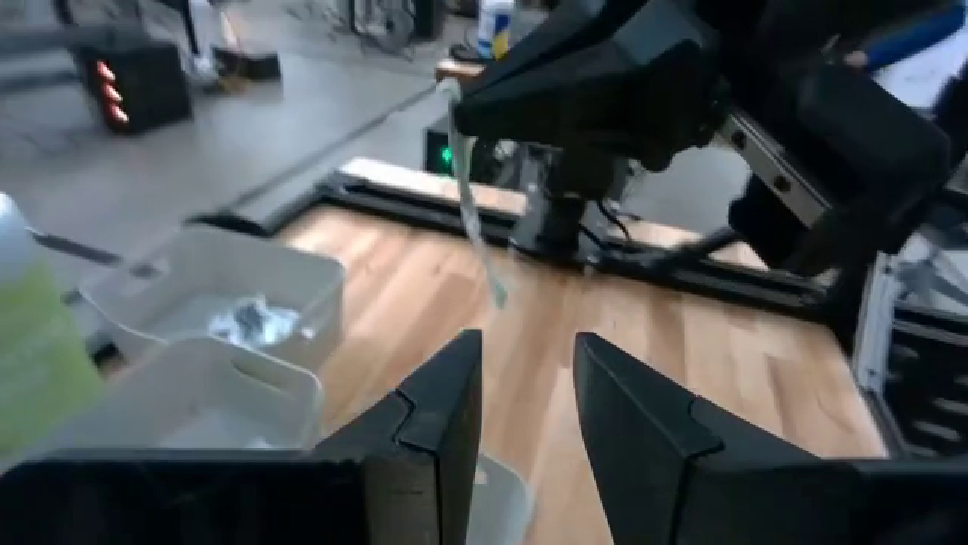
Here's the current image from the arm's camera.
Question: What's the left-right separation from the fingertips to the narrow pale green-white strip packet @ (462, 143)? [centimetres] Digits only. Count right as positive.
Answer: -1.9

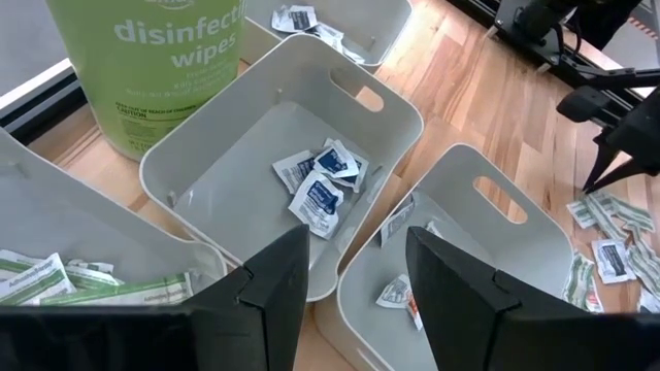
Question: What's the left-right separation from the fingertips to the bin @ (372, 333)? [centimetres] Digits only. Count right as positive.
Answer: 2.3

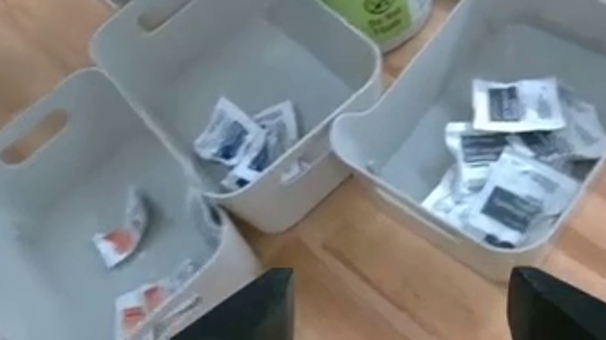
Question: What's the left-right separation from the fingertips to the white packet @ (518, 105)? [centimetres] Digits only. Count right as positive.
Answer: 9.7

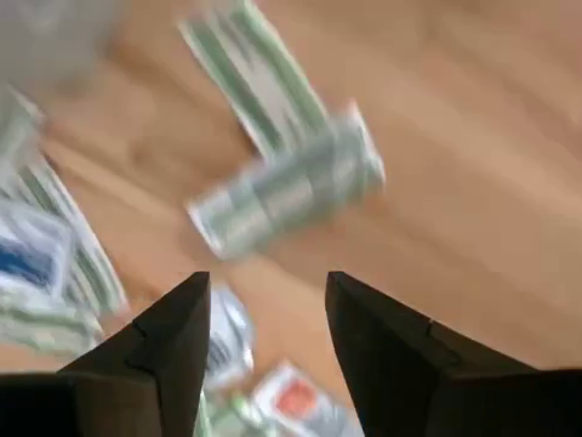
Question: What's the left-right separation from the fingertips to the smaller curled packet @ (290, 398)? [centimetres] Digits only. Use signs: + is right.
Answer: 1.8

